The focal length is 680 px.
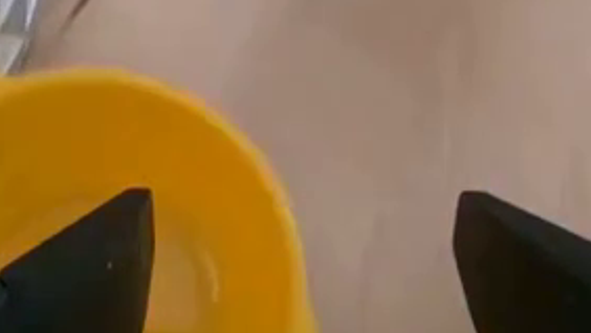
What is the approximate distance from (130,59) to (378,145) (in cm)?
7.0

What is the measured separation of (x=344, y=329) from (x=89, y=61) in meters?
0.095

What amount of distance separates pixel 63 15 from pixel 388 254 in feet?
0.351

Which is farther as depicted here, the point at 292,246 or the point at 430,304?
the point at 430,304

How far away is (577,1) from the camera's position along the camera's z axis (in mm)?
212

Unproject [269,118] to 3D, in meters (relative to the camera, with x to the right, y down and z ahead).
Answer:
(-0.007, -0.013, 0.182)

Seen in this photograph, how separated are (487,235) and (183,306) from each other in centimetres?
8.6

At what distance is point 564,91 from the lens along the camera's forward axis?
0.662ft

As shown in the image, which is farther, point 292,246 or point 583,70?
point 583,70

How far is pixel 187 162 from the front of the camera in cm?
14.3

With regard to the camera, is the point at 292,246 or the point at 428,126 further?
the point at 428,126

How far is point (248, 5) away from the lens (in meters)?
0.191

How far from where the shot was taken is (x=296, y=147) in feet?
0.594

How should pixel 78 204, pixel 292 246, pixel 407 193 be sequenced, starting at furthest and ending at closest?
1. pixel 407 193
2. pixel 78 204
3. pixel 292 246

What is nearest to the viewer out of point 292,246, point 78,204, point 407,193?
point 292,246

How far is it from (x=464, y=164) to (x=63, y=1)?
4.64 inches

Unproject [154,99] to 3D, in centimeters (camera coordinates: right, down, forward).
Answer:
(-2.7, -1.3, 12.9)

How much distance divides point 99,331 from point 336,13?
0.439ft

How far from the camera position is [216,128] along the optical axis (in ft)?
0.422

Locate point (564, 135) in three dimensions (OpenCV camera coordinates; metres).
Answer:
(0.075, -0.009, 0.197)

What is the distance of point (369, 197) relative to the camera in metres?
0.181

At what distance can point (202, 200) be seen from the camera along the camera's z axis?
5.93 inches

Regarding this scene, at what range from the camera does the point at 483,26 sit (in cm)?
20.3
